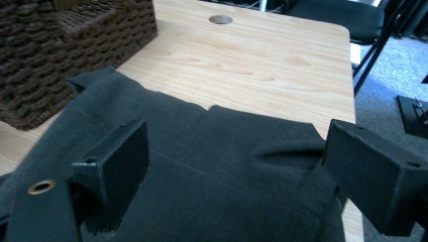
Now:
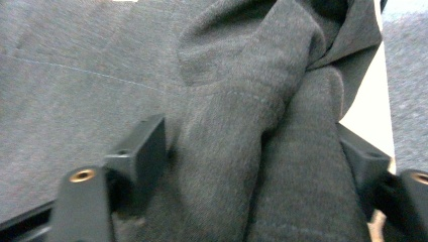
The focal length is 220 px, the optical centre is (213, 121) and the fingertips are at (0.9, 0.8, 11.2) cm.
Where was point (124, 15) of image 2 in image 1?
[196, 119]
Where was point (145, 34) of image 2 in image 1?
[212, 139]
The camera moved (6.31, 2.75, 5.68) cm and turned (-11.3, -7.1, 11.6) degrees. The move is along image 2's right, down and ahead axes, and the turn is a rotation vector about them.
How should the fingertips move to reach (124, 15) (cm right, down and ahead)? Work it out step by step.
Match in image 1: (196, 119)
Lens distortion: small
With the camera's turn undone = (196, 119) rotated by (11.3, 7.1, -11.6) degrees = (219, 76)
Shift in x = 219 - 124 = 95 px
Pixels from centre = 219 - 213 = 6 px
Depth = (focal length * move right - pixels from centre * move ahead) / shift = (220 * 6.31 - 6 * 5.68) / 95 = (1388.2 - 34.08) / 95 = 1354.12 / 95 = 14.3 cm
Right of the camera = (x - centre x) * depth / focal length = (124 - 213) * 14.3 / 220 = -5.8 cm
Down from the camera = (y - centre y) * depth / focal length = (15 - 121) * 14.3 / 220 = -6.9 cm
From the fingertips = (right, down, depth) - fingertips = (-5.8, -6.9, 14.3) - (0.9, 0.8, 11.2) = (-6.7, -7.7, 3.1) cm
Between the fingers? no
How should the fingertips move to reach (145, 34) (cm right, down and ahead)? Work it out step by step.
Match in image 1: (212, 139)
Lens distortion: small
With the camera's turn undone = (212, 139) rotated by (11.3, 7.1, -11.6) degrees = (239, 93)
Shift in x = 239 - 145 = 94 px
Pixels from centre = 239 - 213 = 26 px
Depth = (focal length * move right - pixels from centre * move ahead) / shift = (220 * 6.31 - 26 * 5.68) / 94 = (1388.2 - 147.68) / 94 = 1240.52 / 94 = 13.2 cm
Right of the camera = (x - centre x) * depth / focal length = (145 - 213) * 13.2 / 220 = -4.1 cm
Down from the camera = (y - centre y) * depth / focal length = (34 - 121) * 13.2 / 220 = -5.2 cm
From the fingertips = (right, down, depth) - fingertips = (-4.1, -5.2, 13.2) - (0.9, 0.8, 11.2) = (-5.0, -6.0, 2.0) cm
Between the fingers? no
